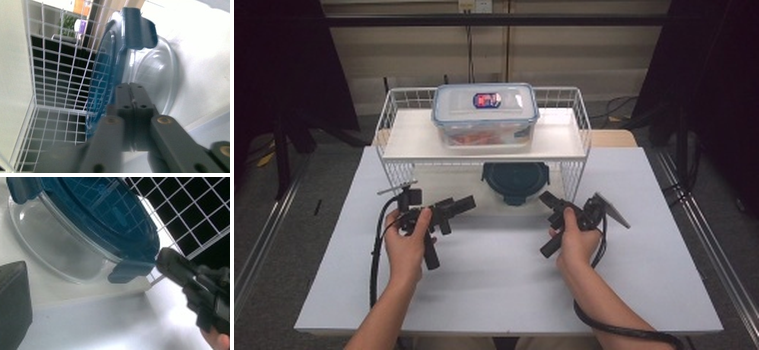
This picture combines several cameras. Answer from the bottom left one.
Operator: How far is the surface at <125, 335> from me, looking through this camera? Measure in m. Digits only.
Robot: 0.285
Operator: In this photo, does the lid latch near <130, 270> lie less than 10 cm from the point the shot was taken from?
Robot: no
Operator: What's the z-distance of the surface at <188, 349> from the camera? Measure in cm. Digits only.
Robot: 36.2
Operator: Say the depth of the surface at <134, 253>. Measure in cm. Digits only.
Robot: 24.4
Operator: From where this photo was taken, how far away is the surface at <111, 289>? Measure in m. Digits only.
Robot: 0.296
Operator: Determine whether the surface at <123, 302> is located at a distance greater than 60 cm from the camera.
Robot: no
